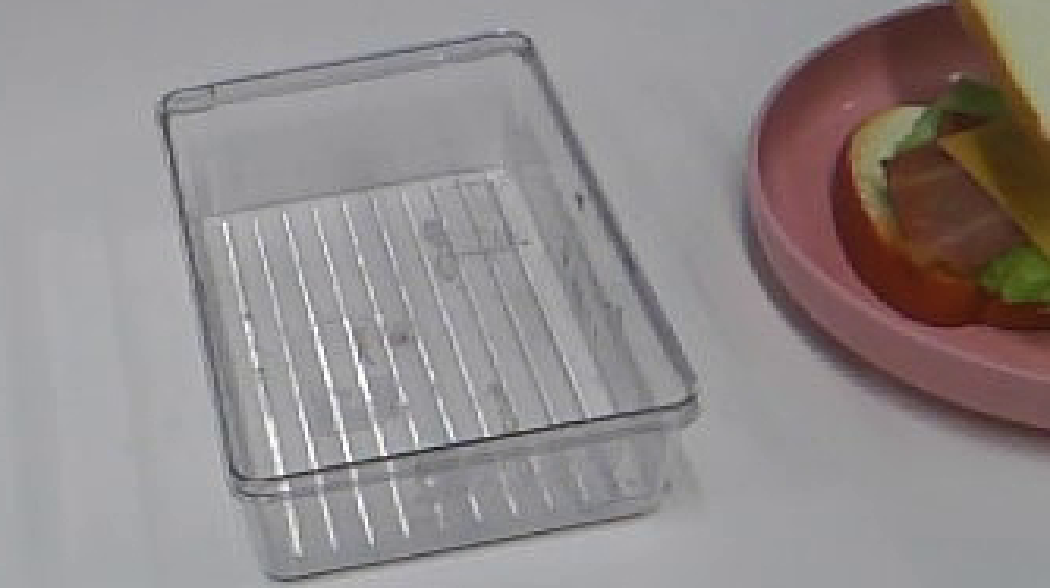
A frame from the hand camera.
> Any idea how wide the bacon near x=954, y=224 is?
Approximately 2.9 cm.
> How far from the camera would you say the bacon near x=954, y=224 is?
Approximately 49.1 cm.
